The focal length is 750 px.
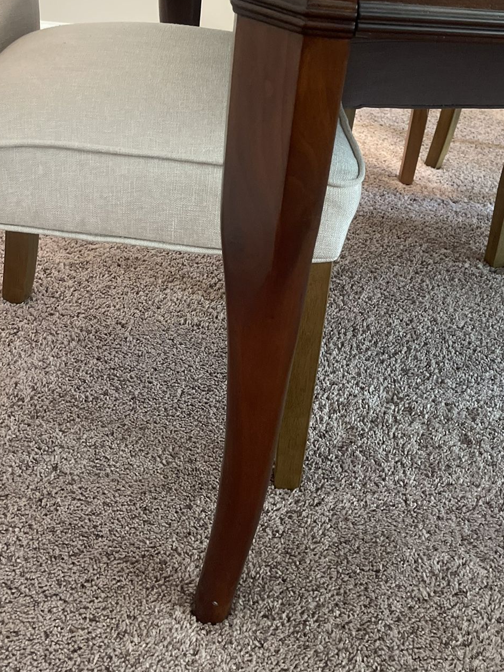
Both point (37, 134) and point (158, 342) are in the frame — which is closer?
point (37, 134)

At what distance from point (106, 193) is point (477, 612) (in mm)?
621

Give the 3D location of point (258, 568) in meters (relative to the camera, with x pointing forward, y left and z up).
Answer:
(0.91, -0.01, -0.27)

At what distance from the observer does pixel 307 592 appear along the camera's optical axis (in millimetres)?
879

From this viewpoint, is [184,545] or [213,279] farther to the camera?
[213,279]

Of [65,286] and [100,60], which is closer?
[100,60]

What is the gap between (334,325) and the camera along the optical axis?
4.41ft

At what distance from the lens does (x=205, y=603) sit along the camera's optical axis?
0.82 metres

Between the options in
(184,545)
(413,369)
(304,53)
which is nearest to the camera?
(304,53)

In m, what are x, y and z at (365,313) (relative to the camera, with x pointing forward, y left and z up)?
(1.39, -0.21, 0.04)

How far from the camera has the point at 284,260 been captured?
24.5 inches

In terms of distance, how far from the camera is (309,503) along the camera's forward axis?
3.27 ft

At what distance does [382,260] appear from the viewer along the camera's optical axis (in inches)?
61.7

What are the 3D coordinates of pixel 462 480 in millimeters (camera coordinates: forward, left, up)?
(1049, -294, -201)

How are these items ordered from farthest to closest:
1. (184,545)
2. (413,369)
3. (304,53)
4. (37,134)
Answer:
(413,369) → (184,545) → (37,134) → (304,53)

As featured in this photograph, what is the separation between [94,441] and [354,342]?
48cm

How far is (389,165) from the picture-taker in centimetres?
203

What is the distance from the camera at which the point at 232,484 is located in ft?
2.46

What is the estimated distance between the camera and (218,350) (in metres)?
1.25

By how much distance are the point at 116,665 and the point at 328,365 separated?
0.59 metres

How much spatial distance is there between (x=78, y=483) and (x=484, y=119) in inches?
81.4

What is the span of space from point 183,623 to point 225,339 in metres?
0.54

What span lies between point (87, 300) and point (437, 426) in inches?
25.1
